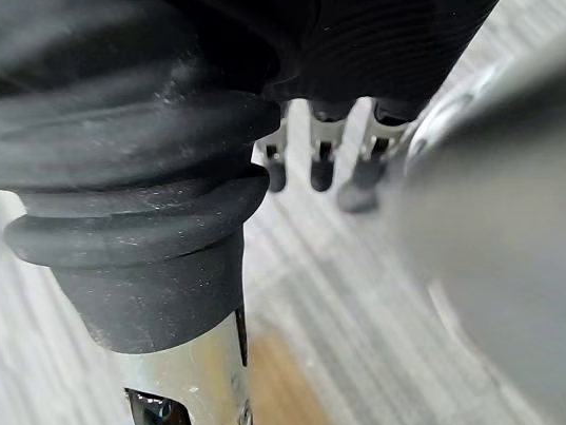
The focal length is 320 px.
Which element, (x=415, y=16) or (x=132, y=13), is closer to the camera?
(x=132, y=13)

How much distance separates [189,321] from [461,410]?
0.641m

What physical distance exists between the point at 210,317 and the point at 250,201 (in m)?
0.029

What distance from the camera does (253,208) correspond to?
0.067 meters

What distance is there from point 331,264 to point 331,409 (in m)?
0.284

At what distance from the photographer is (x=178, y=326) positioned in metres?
0.068

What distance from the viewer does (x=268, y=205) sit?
646 millimetres

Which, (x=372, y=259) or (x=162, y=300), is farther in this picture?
(x=372, y=259)

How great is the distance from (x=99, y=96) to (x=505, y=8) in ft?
2.191

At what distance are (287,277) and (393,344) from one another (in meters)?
0.228

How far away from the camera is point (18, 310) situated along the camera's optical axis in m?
0.957

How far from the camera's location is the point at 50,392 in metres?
0.922

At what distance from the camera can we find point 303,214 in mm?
622

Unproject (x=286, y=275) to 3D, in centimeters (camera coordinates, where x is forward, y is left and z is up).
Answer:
(63.5, -0.7, -12.8)

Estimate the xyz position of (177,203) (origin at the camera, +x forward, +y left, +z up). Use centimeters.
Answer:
(5.8, 1.9, 0.2)

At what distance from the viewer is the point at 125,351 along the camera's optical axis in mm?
70

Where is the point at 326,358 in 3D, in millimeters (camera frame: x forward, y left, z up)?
(608, -84, -283)

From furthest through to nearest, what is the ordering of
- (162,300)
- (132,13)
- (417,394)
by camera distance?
(417,394), (162,300), (132,13)

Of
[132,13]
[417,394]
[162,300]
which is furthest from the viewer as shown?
[417,394]

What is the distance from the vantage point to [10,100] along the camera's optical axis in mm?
47

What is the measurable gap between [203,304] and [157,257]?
1.7cm

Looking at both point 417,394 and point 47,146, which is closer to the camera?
point 47,146

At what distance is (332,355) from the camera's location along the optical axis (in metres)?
0.603
